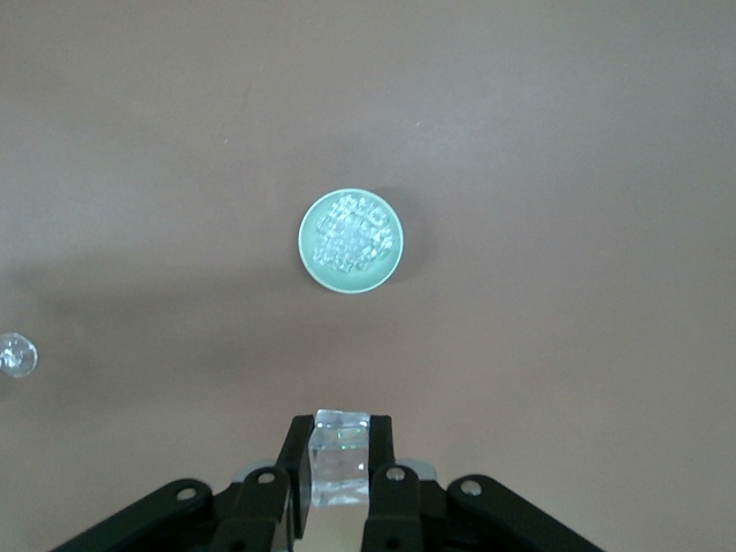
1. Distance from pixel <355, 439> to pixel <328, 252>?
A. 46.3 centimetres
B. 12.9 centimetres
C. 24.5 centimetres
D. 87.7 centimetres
A
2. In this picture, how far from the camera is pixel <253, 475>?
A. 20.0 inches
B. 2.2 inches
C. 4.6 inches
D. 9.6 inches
C
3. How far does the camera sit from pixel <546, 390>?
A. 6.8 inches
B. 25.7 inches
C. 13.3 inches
B
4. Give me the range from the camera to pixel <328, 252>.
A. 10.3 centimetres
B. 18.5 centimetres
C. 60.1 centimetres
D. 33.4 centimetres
C
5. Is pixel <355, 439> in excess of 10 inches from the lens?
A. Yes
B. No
B
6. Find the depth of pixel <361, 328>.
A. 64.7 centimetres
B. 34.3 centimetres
A
